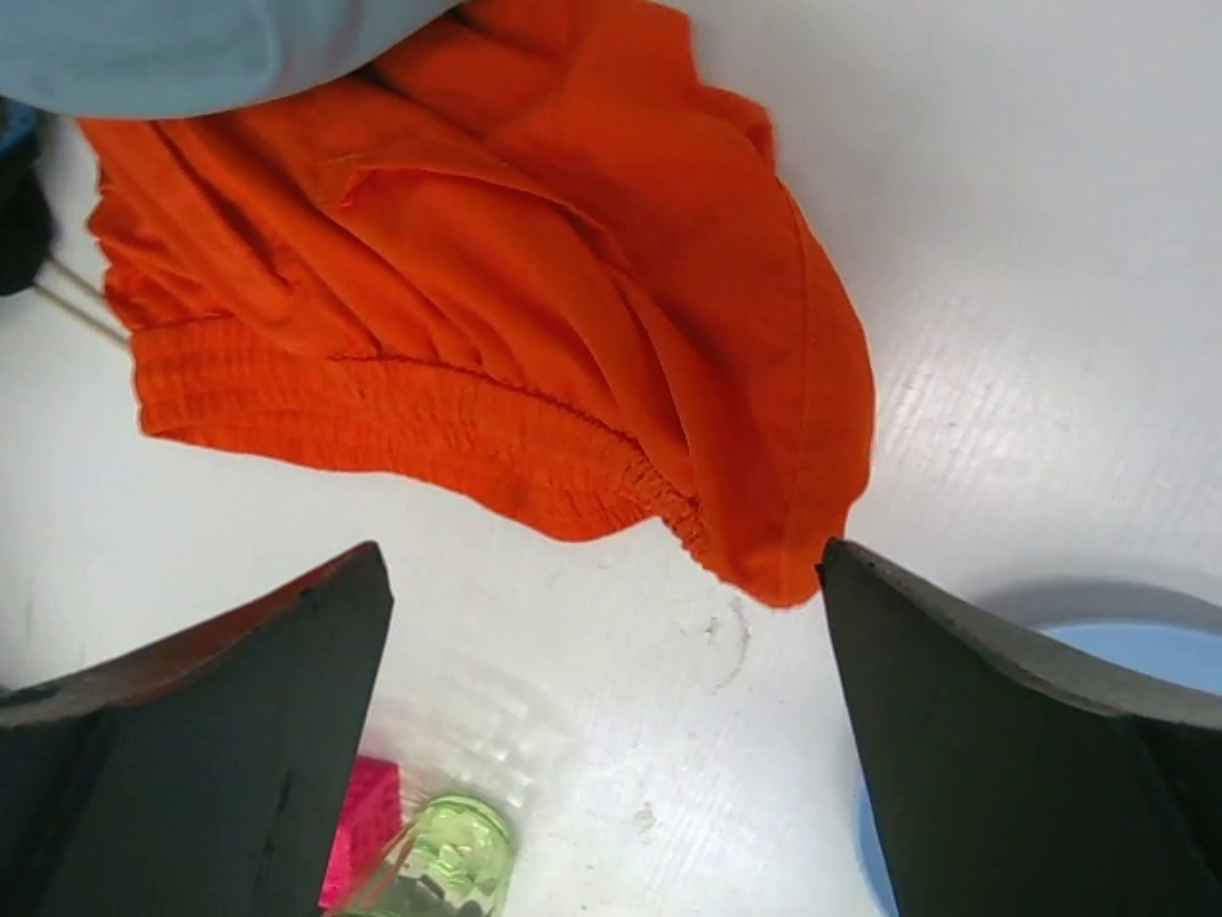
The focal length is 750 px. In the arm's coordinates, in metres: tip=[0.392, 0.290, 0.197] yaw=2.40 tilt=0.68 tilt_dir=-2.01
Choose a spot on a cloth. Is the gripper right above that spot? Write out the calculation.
Cloth: at (510, 268)
Spot straight below the gripper: (687, 444)
Error right in the picture ≈ -0.067 m
Error up in the picture ≈ 0.060 m
Picture right, in the arm's axes = (cos(yaw), sin(yaw)) = (cos(2.40), sin(2.40)) = (-0.737, 0.675)
Picture up, in the arm's axes = (-sin(yaw), cos(yaw)) = (-0.675, -0.737)
Move = error right · picture right + error up · picture up = -0.067 · (-0.737, 0.675) + 0.060 · (-0.675, -0.737) = (0.009, -0.089) m
Target = tip + move = (0.392, 0.290) + (0.009, -0.089) = (0.401, 0.201) m
Length of the move = √(0.009² + (-0.089)²) = 0.089 m
Lined up (within 0.02 m)? 0.089 ≥ 0.02, so no
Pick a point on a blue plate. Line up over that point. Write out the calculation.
Blue plate: at (1165, 650)
Spot straight below the gripper: (687, 444)
Error right in the picture ≈ 0.180 m
Error up in the picture ≈ -0.086 m
Picture right, in the arm's axes = (cos(yaw), sin(yaw)) = (cos(2.40), sin(2.40)) = (-0.737, 0.675)
Picture up, in the arm's axes = (-sin(yaw), cos(yaw)) = (-0.675, -0.737)
Move = error right · picture right + error up · picture up = 0.180 · (-0.737, 0.675) + (-0.086) · (-0.675, -0.737) = (-0.075, 0.185) m
Target = tip + move = (0.392, 0.290) + (-0.075, 0.185) = (0.317, 0.475) m
Length of the move = √((-0.075)² + 0.185²) = 0.200 m
Lined up before moving (within 0.02 m)? 0.200 ≥ 0.02, so no
